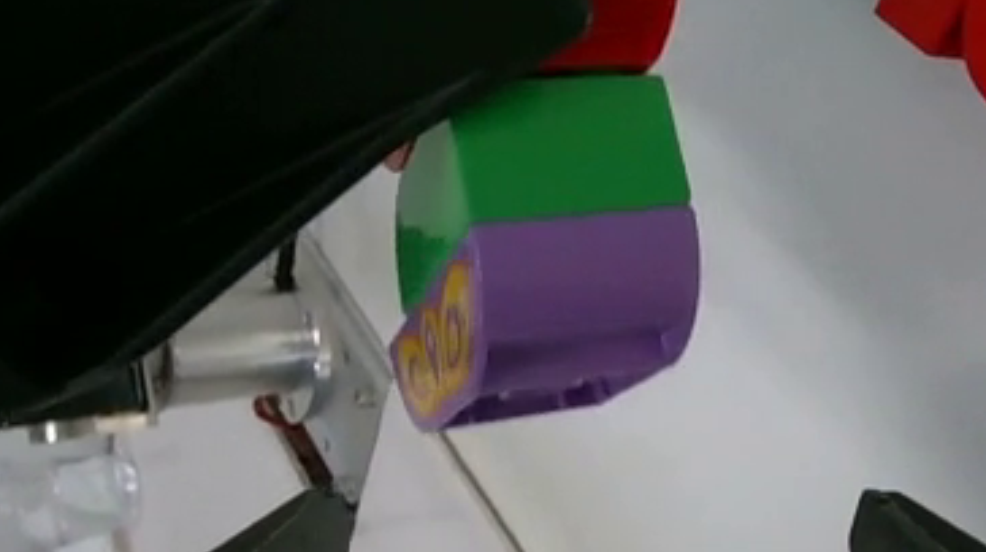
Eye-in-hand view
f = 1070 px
> If the image is covered over from the bottom upward, is the green lego located at column 564, row 144 hidden before the purple lego located at column 548, row 317?
no
> If a scanner read this picture from top to bottom, which of the green lego located at column 564, row 144 or the purple lego located at column 548, row 317 would get scanned first?
the green lego
